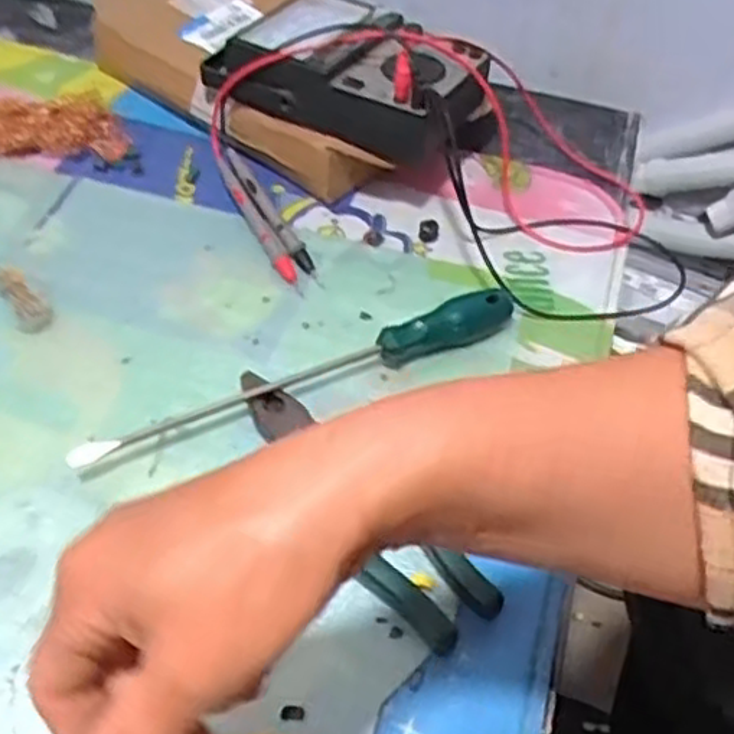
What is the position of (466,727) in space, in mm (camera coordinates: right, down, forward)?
(47, 172, 441)

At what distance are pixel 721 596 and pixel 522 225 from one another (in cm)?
42.9

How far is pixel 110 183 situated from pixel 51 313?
0.141m

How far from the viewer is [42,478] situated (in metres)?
0.514

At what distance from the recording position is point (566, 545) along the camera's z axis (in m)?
0.282

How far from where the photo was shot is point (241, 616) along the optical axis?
24.4cm

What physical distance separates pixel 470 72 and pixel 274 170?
0.163 meters

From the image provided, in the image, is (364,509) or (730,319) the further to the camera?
(730,319)

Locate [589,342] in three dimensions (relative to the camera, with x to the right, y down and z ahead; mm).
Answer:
(148, -17, 609)

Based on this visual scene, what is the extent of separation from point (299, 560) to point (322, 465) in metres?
0.027

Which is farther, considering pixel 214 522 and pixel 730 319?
pixel 730 319

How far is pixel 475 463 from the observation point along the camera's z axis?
25.8cm

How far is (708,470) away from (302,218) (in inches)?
17.44

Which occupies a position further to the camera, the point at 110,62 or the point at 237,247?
the point at 110,62

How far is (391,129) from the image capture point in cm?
61.5

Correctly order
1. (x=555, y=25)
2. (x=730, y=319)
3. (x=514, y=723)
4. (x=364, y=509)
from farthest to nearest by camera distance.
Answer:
1. (x=555, y=25)
2. (x=514, y=723)
3. (x=730, y=319)
4. (x=364, y=509)

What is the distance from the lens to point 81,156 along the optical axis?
2.239ft

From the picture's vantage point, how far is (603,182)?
71.5 centimetres

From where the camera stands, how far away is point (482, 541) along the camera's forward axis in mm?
282

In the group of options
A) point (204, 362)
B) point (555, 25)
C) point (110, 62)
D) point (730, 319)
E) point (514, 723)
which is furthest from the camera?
point (555, 25)

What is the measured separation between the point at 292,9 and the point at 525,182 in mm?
225

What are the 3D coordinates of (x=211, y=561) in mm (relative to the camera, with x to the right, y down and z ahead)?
(-42, 53, 247)

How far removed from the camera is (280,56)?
2.058 feet
